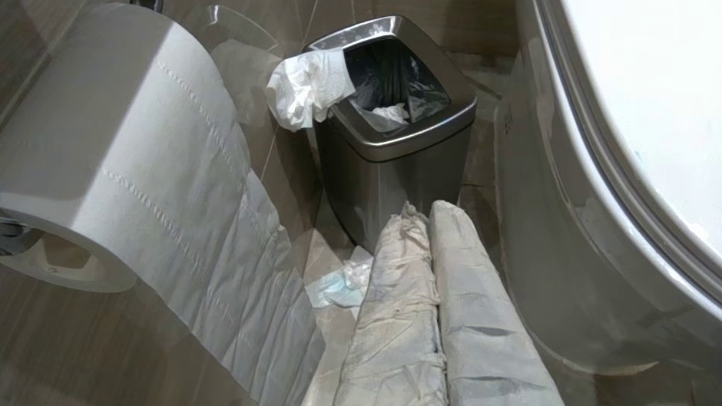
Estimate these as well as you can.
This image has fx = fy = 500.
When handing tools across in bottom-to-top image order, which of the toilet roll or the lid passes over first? the toilet roll
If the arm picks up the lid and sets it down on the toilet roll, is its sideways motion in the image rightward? no
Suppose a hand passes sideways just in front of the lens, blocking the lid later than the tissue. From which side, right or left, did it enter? left
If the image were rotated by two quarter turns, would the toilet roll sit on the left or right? right
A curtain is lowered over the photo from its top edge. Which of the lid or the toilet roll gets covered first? the lid
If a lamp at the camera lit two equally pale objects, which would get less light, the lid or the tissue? the tissue
